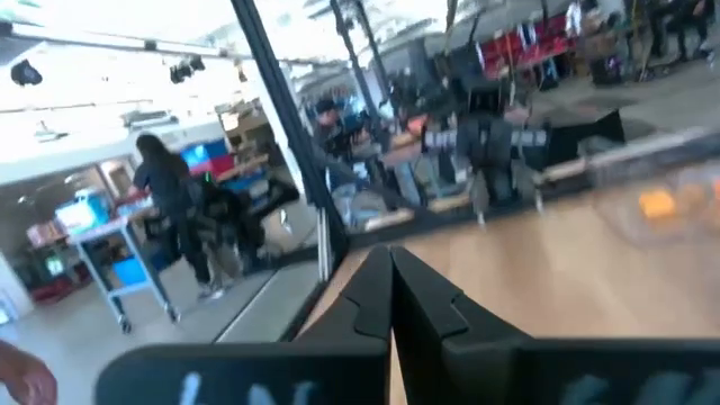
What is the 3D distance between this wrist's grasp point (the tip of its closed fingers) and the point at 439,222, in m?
0.64

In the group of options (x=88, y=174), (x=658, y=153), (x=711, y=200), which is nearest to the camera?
(x=711, y=200)

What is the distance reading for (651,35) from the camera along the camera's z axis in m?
4.70

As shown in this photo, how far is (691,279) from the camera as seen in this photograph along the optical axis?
359mm

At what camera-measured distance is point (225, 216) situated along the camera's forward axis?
2.688 ft

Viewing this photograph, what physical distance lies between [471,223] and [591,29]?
555.6 cm

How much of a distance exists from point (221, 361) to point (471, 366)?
3.2 cm

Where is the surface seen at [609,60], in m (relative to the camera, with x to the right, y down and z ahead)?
(3.405, -1.899, 4.840)

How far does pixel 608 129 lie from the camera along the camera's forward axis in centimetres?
214.7

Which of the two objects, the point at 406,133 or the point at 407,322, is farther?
the point at 406,133

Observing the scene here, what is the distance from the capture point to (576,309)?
0.38 meters

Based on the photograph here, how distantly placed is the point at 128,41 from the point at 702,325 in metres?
4.21

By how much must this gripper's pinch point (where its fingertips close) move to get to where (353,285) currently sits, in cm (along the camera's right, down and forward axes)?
(-1.1, 0.0, -3.2)

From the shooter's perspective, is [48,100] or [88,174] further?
[88,174]

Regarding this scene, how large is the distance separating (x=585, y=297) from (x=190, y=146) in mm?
4078

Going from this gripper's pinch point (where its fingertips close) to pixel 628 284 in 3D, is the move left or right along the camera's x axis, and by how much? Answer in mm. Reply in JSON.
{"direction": "right", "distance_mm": 282}

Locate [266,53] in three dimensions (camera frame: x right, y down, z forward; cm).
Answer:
(-18.3, -29.2, 71.5)

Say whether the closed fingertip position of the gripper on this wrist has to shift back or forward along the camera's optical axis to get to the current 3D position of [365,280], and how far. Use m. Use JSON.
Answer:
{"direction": "back", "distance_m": 0.030}

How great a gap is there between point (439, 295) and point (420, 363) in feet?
0.04

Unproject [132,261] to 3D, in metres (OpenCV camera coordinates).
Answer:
(-1.927, 0.523, 3.056)

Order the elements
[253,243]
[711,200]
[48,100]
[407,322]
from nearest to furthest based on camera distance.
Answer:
[407,322] < [711,200] < [253,243] < [48,100]

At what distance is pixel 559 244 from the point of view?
512 millimetres

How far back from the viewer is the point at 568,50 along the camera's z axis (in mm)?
4900

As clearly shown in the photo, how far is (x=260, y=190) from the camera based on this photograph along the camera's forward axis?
94.4 cm

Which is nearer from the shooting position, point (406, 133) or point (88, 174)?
point (406, 133)

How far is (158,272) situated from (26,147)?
239.9 centimetres

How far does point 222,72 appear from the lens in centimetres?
452.4
